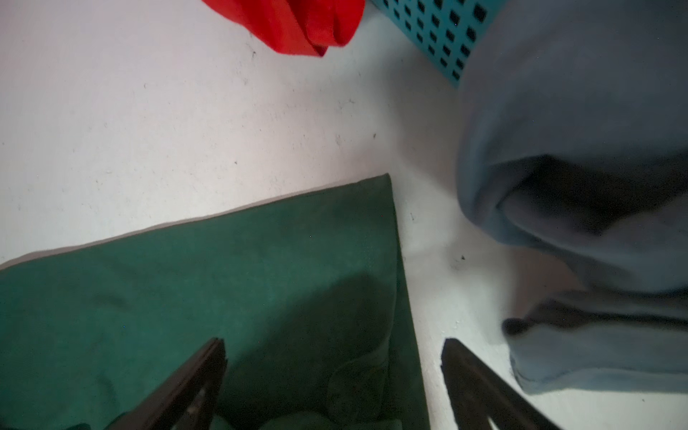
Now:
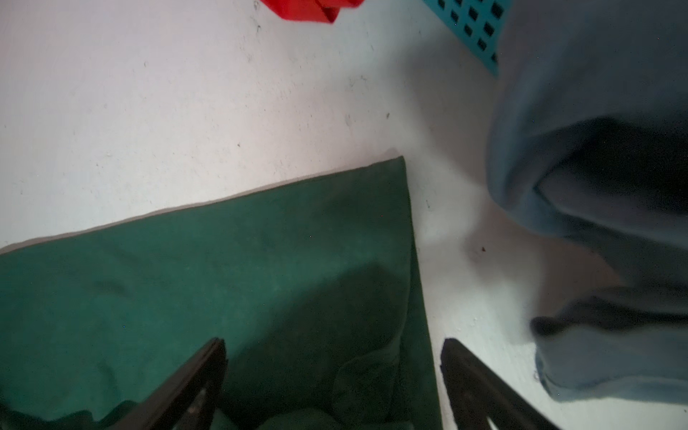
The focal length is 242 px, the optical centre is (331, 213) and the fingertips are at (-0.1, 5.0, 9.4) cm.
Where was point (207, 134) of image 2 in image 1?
[205, 152]
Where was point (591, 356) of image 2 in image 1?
[551, 352]
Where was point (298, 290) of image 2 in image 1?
[293, 299]
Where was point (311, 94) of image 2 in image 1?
[304, 115]
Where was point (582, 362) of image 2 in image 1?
[544, 357]
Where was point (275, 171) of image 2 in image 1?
[270, 186]
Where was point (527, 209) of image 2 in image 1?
[493, 224]
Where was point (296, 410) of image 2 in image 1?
[293, 413]
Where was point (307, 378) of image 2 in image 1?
[303, 382]
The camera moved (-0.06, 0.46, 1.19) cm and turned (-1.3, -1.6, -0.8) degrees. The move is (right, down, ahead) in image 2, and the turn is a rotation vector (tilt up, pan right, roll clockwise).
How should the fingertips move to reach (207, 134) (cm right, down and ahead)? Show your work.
Same point in image 1: (205, 152)
Lens distortion: small
Without the rotation = (205, 152) rotated by (1.3, 1.6, 0.8) degrees = (214, 145)
Shift in y = 145 − 134 = 11 px
Pixels from centre = 145 − 213 = -68 px
Depth = (focal length × move down − pixels from centre × move ahead) ÷ shift = (242 × 0.46 − (-68) × 1.19) ÷ 11 = (111.32 − (-80.92)) ÷ 11 = 192.24 ÷ 11 = 17.5 cm
Right of the camera ≈ -9.0 cm
Down from the camera ≈ -5.4 cm
Offset = (right, down, depth) − fingertips = (-9.0, -5.4, 17.5) − (-0.1, 5.0, 9.4) = (-8.9, -10.4, 8.1) cm
Would closing now pinch that exact spot? no
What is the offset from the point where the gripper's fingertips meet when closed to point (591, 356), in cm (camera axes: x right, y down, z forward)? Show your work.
Same point in image 1: (551, 352)
Lens distortion: small
Without the rotation = (551, 352) rotated by (1.3, 1.6, 0.8) degrees = (559, 351)
Shift in x = 559 − 591 = -32 px
Pixels from centre = 559 − 331 = 228 px
Depth = (focal length × move right − pixels from centre × move ahead) ÷ shift = (242 × (-0.06) − 228 × 1.19) ÷ (-32) = (-14.52 − 271.32) ÷ (-32) = -285.84 ÷ (-32) = 8.9 cm
Right of the camera ≈ 9.7 cm
Down from the camera ≈ 4.9 cm
Offset = (right, down, depth) − fingertips = (9.7, 4.9, 8.9) − (-0.1, 5.0, 9.4) = (9.8, -0.1, -0.5) cm
Would closing now pinch that exact spot? no
